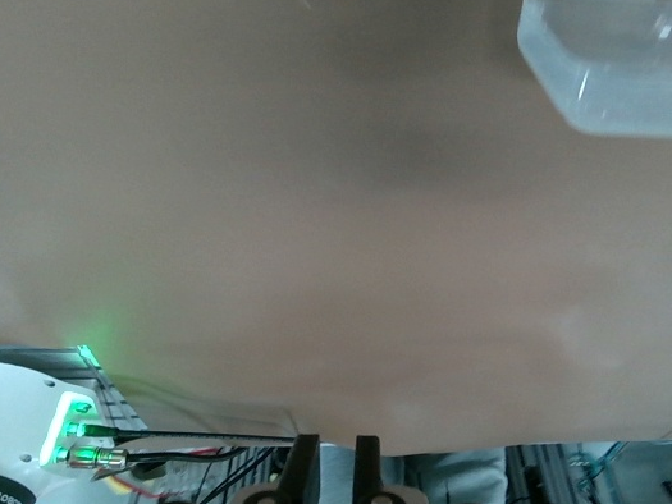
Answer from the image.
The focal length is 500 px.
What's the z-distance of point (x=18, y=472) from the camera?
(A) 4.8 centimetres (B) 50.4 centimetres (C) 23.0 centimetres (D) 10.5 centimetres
(B)
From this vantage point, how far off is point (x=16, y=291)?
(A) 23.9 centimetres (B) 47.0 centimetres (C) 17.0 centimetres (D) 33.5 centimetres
(B)
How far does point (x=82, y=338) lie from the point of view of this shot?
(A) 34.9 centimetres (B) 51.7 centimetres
(B)
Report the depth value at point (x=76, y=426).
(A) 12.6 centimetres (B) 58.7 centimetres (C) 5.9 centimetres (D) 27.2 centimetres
(B)
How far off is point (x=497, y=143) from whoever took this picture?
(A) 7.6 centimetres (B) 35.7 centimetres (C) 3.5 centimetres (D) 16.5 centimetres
(B)
